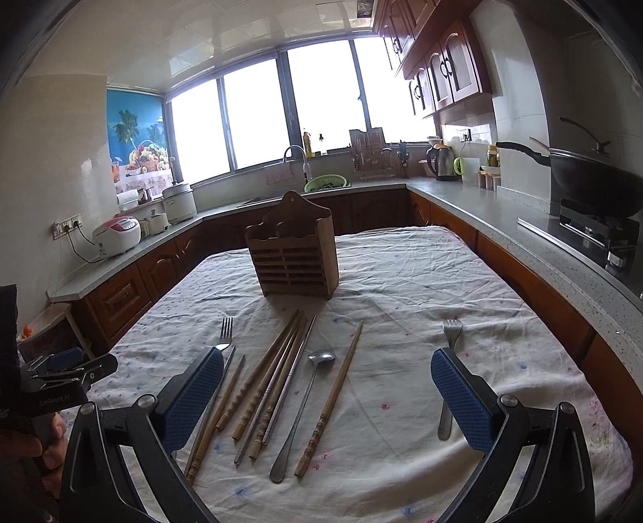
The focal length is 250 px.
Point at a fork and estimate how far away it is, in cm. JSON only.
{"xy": [452, 327], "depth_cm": 29.2}
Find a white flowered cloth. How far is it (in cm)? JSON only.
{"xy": [380, 464], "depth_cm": 16.4}
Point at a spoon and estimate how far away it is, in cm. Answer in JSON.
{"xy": [277, 472], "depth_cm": 16.7}
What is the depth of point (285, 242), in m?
0.41
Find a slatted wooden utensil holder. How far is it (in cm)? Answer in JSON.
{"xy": [293, 253], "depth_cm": 41.8}
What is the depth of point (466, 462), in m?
0.14
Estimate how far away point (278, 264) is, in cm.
43.9
